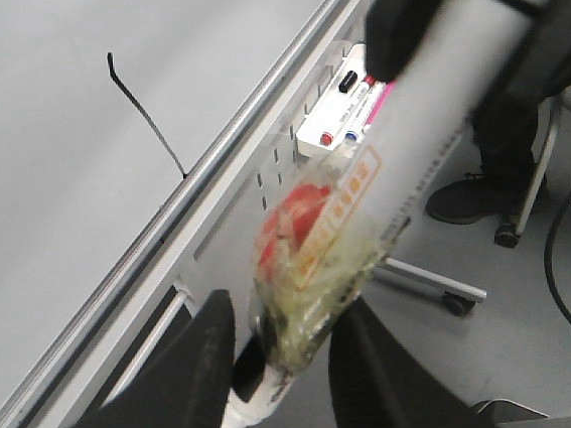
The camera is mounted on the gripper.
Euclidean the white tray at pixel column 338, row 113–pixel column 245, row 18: 25.9 cm
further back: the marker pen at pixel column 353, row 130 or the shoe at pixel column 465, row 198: The shoe
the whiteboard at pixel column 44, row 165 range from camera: 25.9 cm
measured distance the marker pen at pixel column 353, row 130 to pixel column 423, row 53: 54.2 cm
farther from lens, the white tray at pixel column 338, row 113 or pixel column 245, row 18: The white tray at pixel column 338, row 113
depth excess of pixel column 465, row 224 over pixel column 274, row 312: 121.0 cm
